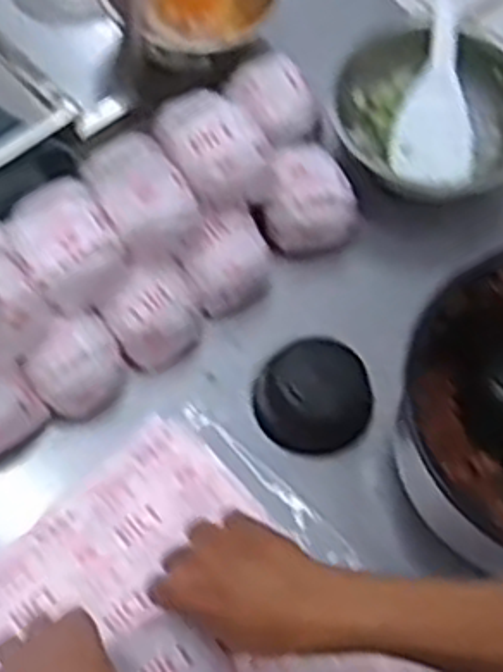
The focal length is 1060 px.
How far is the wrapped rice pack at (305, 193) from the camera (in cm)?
88.3
